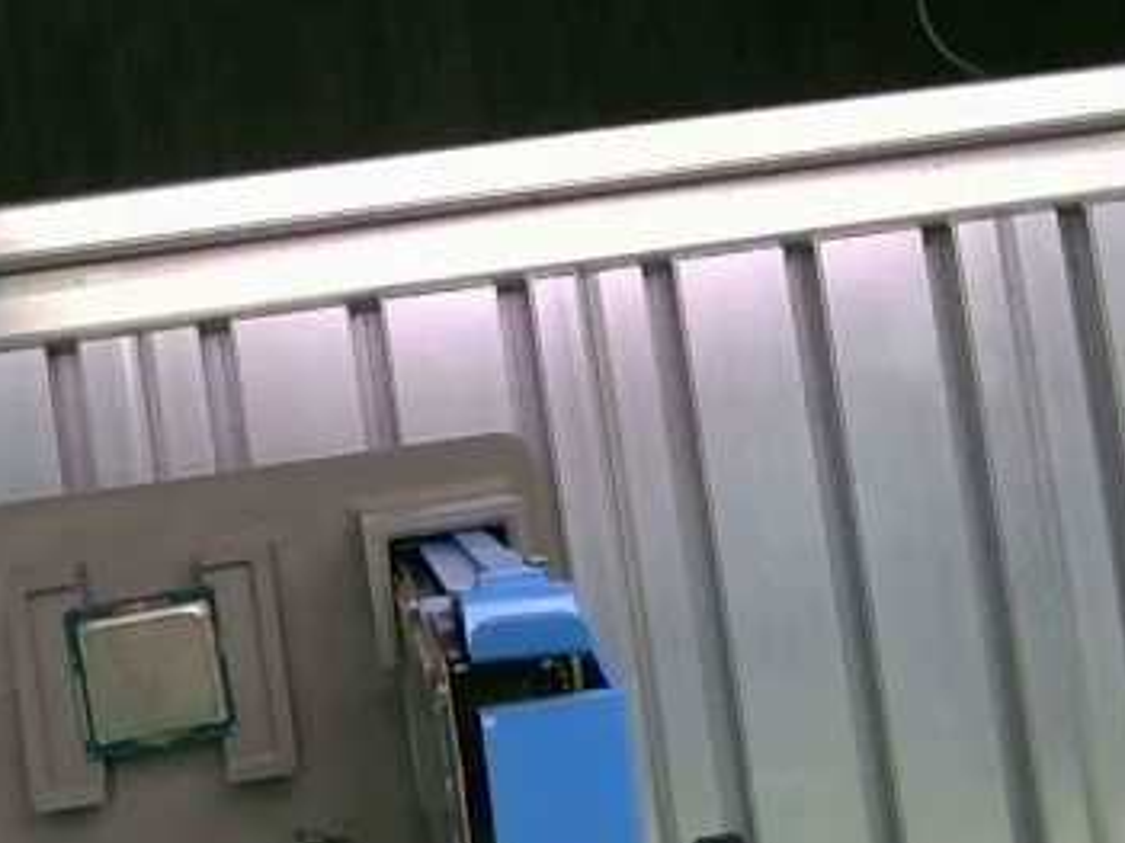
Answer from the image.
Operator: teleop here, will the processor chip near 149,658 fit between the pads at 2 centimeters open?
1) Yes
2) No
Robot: 2) No
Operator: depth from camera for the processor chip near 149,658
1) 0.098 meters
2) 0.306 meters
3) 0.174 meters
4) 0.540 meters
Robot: 2) 0.306 meters
